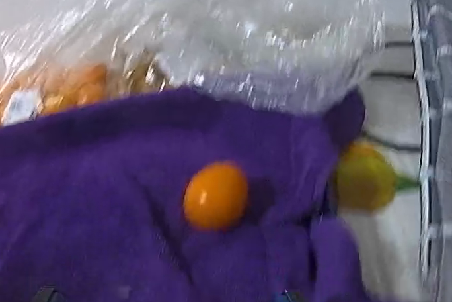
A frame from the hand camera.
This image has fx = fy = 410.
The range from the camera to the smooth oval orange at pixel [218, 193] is 21cm.
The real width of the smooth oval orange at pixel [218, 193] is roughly 3cm.
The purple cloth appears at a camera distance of 28cm.
